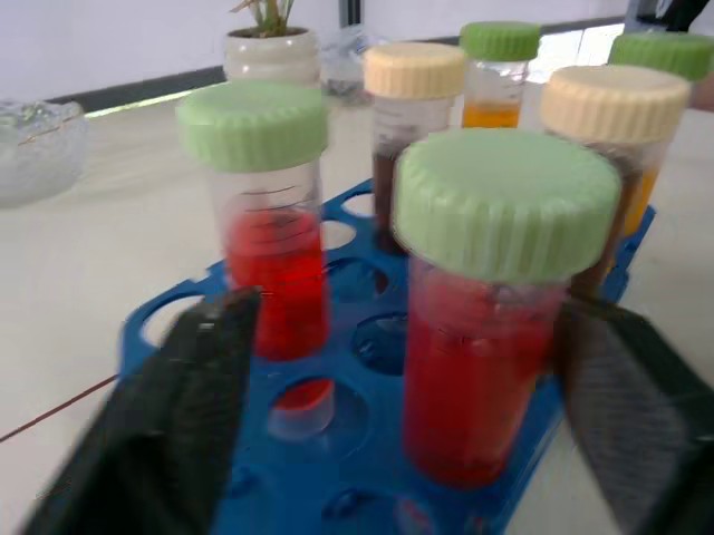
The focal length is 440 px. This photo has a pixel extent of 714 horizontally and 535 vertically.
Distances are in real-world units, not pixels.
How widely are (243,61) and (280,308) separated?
390mm

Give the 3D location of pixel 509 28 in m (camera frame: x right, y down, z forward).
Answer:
(0.066, -0.104, 0.189)

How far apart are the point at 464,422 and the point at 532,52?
0.558 feet

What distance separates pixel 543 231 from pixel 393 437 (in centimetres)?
6.5

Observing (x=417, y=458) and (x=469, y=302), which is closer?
(x=469, y=302)

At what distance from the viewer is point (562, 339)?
0.085 m

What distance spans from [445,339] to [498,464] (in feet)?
0.128

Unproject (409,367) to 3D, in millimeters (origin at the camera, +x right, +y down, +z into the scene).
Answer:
(11, 21, 93)

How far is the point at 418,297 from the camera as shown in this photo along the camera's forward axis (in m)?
0.082

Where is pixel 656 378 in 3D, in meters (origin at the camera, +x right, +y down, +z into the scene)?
(0.043, 0.016, 0.062)

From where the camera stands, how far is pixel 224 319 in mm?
78

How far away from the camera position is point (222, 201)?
4.47 inches

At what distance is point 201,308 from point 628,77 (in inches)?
4.83

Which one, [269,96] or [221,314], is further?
[269,96]

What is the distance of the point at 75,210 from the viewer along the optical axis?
0.320 metres

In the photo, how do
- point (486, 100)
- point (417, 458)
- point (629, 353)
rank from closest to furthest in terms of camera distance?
1. point (629, 353)
2. point (417, 458)
3. point (486, 100)

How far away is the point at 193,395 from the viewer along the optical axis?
0.063m

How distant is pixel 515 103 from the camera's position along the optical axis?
8.04 inches

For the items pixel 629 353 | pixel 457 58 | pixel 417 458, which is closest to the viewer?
pixel 629 353

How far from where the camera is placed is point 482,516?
9.1 cm

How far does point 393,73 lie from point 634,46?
0.090 m

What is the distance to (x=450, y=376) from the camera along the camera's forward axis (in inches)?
3.29

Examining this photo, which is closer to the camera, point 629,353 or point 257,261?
point 629,353
